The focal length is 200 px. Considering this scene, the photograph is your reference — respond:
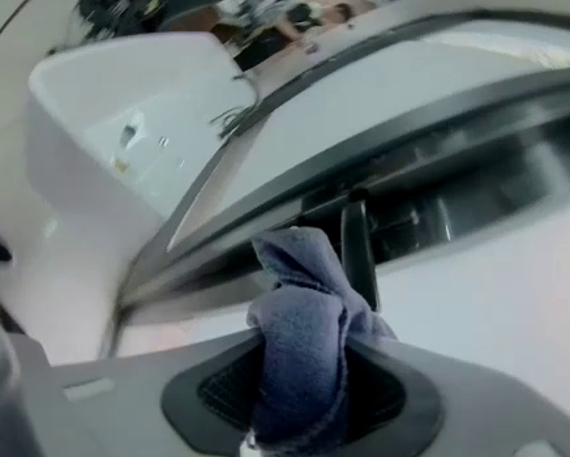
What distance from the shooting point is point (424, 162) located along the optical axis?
6.80 inches

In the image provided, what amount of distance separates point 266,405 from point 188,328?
349 mm

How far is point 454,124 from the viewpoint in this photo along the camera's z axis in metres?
0.168

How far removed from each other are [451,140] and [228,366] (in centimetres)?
27.4

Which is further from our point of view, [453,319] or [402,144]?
[402,144]

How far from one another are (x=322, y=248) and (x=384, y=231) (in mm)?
122

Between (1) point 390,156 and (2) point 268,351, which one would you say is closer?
(2) point 268,351

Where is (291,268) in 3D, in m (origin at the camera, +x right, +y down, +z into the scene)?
(0.003, 0.022, 0.105)

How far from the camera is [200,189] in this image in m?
1.277

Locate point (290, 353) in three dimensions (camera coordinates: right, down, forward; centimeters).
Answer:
(0.2, 5.9, 8.3)

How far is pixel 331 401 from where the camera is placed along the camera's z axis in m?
0.075

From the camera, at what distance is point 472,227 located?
136 millimetres

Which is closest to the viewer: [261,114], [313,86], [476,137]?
[476,137]

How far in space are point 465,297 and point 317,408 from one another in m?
0.149

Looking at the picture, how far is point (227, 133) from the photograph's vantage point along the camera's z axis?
1.027 meters

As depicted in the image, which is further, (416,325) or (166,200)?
(166,200)

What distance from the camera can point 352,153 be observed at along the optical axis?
0.772 feet

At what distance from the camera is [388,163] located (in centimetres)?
20.3

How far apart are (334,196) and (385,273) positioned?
0.347 ft

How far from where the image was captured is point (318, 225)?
249 mm

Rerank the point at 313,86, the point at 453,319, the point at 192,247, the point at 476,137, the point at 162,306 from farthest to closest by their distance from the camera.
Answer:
the point at 313,86
the point at 162,306
the point at 192,247
the point at 476,137
the point at 453,319

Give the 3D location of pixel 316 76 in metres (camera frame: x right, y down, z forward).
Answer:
(0.239, -1.291, 1.413)

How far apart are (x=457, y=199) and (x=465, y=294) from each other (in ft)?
0.321
